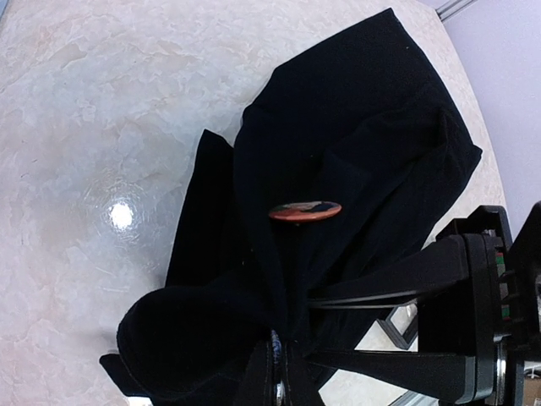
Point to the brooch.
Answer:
[305, 211]

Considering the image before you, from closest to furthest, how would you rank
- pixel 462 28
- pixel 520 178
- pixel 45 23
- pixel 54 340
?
pixel 54 340 → pixel 45 23 → pixel 520 178 → pixel 462 28

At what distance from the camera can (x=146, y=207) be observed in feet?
0.81

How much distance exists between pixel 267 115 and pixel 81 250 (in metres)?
0.23

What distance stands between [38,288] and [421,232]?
0.44m

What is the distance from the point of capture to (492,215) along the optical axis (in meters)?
0.11

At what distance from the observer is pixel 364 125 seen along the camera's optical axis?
34.8cm

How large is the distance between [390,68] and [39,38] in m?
0.49

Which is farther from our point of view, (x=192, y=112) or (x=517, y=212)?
(x=517, y=212)

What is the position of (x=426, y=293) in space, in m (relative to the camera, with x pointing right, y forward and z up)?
(0.063, 0.105, -0.037)

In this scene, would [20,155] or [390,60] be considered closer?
[20,155]

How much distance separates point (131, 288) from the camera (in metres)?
0.23

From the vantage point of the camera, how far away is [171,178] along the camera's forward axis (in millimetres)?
262

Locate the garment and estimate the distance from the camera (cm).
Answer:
[355, 128], 35.0 cm

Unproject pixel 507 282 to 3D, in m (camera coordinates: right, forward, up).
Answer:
(0.101, 0.094, -0.034)

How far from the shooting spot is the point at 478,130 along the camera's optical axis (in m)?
0.53

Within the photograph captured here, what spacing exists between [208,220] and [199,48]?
190mm

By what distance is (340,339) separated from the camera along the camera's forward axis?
0.29 meters

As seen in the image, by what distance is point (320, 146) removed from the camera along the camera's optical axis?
0.33 m
